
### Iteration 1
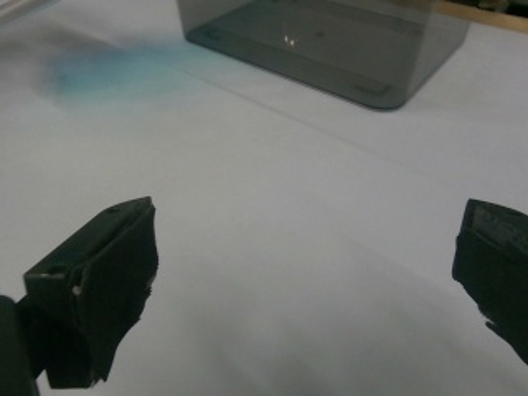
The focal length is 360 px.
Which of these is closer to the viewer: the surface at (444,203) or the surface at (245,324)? surface at (245,324)
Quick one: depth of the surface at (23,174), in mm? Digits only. 223
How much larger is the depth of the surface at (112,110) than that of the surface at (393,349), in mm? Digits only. 124

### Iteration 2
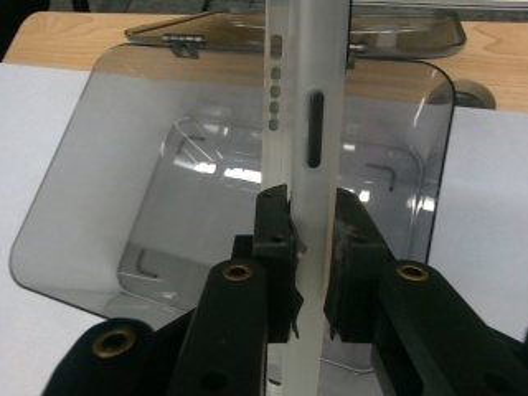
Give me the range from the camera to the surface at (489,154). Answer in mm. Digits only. 255

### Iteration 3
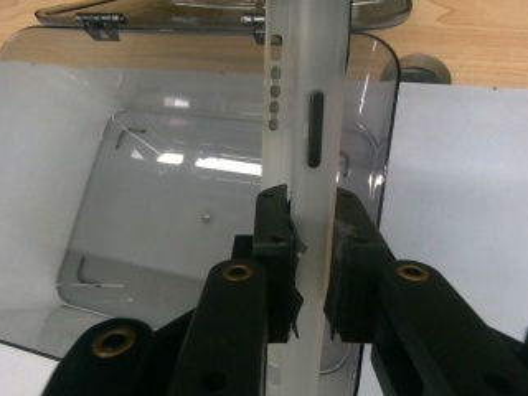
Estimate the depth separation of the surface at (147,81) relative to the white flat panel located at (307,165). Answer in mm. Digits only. 230

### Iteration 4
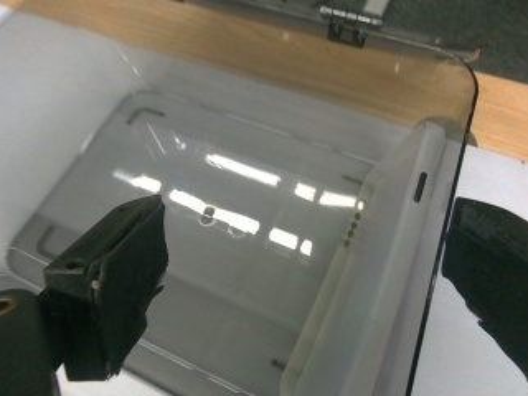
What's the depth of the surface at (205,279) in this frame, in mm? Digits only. 219
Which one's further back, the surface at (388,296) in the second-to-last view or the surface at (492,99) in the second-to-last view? surface at (492,99) in the second-to-last view
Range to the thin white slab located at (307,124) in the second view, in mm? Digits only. 76
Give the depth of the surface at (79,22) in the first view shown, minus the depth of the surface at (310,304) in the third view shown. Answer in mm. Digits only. 298
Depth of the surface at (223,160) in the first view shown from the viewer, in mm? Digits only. 225
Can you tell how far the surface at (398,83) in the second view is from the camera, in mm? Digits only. 227
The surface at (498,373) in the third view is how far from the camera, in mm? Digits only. 48
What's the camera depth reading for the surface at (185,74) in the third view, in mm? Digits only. 301
